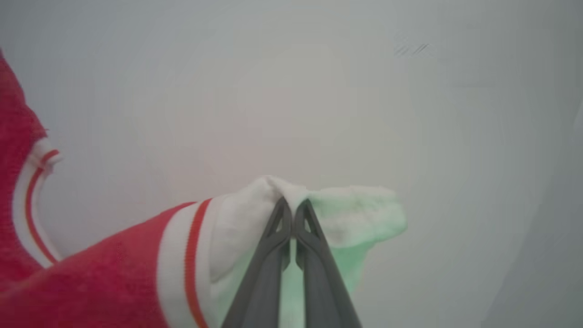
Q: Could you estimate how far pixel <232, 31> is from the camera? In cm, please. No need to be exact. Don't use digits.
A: twenty-eight centimetres
